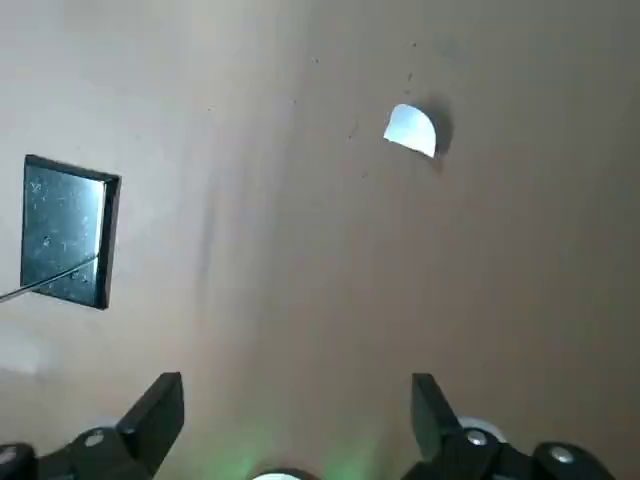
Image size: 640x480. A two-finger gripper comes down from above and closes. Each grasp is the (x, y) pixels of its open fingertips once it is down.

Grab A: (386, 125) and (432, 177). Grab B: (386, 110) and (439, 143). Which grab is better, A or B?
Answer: B

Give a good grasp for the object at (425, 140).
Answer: [[389, 104], [439, 153]]

